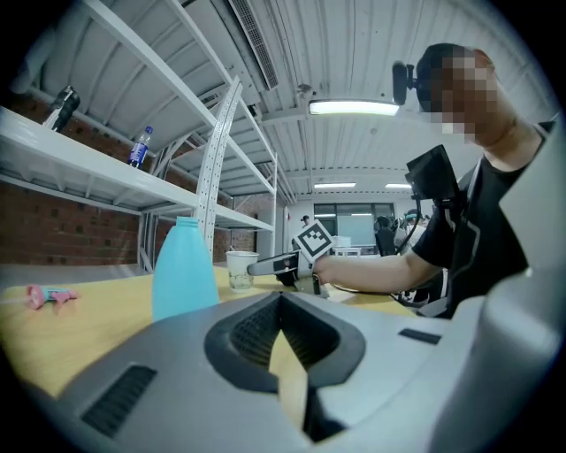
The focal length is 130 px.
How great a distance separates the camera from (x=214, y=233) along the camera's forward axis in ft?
4.695

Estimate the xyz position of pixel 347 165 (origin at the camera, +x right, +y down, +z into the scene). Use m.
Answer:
(1.707, -1.618, 3.118)

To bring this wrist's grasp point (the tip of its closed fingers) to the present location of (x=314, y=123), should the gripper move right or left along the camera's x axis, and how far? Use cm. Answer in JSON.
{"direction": "right", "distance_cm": 55.0}

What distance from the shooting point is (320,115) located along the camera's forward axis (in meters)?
1.528

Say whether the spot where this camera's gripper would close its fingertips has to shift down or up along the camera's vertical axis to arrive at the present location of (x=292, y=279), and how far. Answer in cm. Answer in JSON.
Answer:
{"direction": "down", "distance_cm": 7.5}

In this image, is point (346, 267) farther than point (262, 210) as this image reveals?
No

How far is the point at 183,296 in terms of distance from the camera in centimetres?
11.3

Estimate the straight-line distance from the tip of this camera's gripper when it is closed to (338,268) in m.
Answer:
0.196

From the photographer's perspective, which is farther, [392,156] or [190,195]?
[392,156]

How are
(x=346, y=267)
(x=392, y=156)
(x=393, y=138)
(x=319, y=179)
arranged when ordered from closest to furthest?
1. (x=346, y=267)
2. (x=393, y=138)
3. (x=392, y=156)
4. (x=319, y=179)

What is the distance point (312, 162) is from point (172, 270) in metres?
3.577

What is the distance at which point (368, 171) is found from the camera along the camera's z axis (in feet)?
10.231

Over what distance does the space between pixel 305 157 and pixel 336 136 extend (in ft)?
3.064

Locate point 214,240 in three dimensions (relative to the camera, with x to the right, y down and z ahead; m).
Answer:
(-0.776, 0.158, 1.430)

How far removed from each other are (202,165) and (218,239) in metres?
1.153

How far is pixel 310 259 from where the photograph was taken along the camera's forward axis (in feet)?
0.814

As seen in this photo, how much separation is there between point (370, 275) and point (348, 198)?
4.972 meters

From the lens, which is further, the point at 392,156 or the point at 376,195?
the point at 376,195

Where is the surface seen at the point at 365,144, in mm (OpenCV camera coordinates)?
(1754, -1722, 2271)

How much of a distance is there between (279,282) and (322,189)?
4752mm

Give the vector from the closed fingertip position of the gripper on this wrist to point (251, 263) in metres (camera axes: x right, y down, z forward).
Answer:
(-0.076, 0.028, 0.176)

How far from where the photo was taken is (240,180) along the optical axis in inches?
47.41

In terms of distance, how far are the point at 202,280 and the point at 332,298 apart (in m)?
0.250

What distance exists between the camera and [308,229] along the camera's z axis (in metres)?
0.269

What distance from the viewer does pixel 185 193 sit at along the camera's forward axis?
0.411 metres

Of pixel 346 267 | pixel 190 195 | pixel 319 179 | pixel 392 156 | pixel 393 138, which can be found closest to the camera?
pixel 346 267

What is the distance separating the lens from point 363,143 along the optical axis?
2.261 meters
